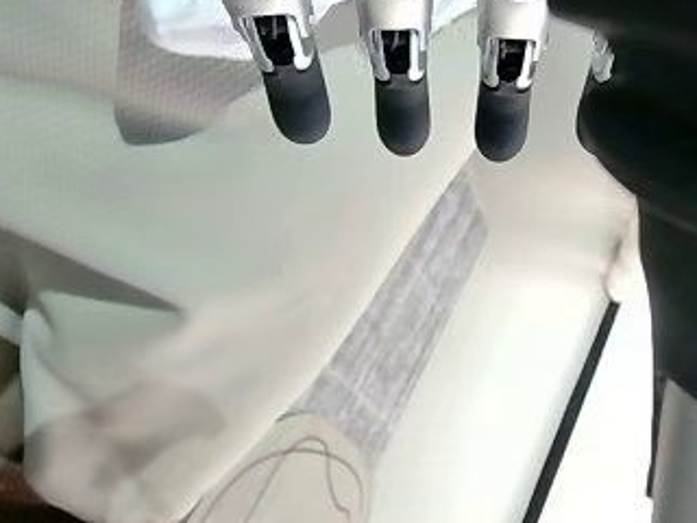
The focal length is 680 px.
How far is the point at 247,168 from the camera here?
0.331 meters

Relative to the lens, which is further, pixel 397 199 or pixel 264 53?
pixel 397 199

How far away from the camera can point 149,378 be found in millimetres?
414

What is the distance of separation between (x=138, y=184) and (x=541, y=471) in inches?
84.10

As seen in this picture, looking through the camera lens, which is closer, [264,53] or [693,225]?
[693,225]

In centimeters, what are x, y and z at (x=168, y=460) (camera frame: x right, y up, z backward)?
(-12.8, -14.4, -50.7)

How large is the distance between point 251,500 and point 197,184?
0.792m

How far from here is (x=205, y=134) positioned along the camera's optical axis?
0.314 metres

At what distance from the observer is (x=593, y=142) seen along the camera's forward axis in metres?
0.062

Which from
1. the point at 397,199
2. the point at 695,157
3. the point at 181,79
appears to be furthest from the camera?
the point at 397,199

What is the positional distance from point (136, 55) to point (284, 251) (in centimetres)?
12.4

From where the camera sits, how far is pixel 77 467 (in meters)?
0.494

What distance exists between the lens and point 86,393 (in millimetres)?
434

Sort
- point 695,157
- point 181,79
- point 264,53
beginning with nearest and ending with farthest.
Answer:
point 695,157 < point 264,53 < point 181,79

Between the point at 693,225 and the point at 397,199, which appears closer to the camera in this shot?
the point at 693,225

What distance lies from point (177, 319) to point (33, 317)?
0.322 feet

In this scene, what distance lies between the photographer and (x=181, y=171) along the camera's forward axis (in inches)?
12.66

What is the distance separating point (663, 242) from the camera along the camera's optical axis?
0.059m

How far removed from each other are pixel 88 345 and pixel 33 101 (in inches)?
6.27

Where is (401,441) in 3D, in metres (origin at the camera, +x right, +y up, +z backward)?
(0.109, -0.364, -1.356)

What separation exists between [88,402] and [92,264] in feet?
0.445

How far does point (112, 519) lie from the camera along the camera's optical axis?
1.799 feet

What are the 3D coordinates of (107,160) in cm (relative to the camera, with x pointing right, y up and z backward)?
(-10.2, 4.4, -31.2)
